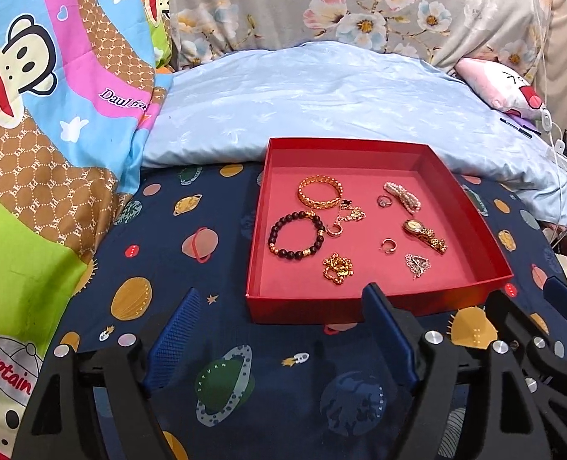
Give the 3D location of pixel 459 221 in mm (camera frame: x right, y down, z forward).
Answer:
(212, -7, 254)

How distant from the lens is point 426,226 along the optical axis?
0.901ft

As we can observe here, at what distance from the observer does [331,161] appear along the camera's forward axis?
350 millimetres

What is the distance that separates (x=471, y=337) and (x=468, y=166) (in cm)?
30.3

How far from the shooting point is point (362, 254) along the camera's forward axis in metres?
0.25

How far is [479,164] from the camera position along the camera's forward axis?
0.34m

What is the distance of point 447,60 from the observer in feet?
2.49

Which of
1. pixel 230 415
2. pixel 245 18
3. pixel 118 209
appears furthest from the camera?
pixel 245 18

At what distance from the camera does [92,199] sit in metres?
0.28

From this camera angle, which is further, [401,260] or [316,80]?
[316,80]

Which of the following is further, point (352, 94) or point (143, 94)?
point (352, 94)

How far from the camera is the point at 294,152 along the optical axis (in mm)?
343

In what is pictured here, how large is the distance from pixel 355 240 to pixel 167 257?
20.2 centimetres

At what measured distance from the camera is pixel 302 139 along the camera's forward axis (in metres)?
0.33

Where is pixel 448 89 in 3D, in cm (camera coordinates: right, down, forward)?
(62.2, -51.4, 69.4)

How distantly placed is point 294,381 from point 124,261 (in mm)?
224

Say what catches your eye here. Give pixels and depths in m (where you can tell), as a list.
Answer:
- gold bangle [319, 196]
- gold watch [423, 235]: 0.255 m
- gold chain [338, 269]
- shallow red tray [299, 309]: 0.178 m
- light blue pillow [319, 98]: 0.484 m
- dark bead bracelet [295, 241]

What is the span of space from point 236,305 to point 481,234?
0.854 feet
